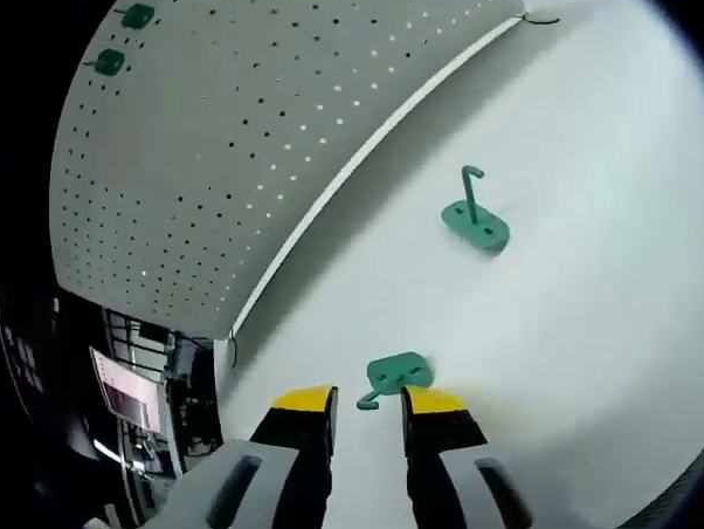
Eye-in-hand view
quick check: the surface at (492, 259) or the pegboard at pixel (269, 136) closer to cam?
surface at (492, 259)

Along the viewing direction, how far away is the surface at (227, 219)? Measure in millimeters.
252

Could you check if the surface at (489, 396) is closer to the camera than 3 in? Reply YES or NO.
NO.

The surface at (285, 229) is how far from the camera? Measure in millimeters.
290

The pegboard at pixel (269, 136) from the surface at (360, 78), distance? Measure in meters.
0.105

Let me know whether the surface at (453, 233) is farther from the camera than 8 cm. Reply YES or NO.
YES.

